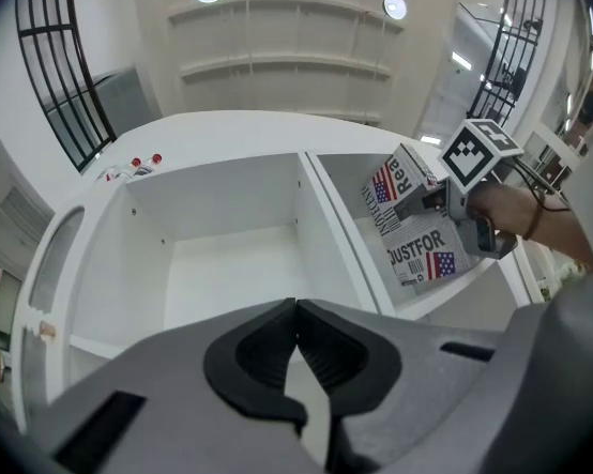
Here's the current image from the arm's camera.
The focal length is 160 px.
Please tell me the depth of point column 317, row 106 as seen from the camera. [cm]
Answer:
361.4
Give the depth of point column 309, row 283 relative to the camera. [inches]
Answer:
16.0
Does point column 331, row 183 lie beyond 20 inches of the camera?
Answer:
no
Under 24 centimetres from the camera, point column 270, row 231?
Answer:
no
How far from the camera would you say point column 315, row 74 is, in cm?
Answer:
286.2
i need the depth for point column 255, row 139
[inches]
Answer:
33.8
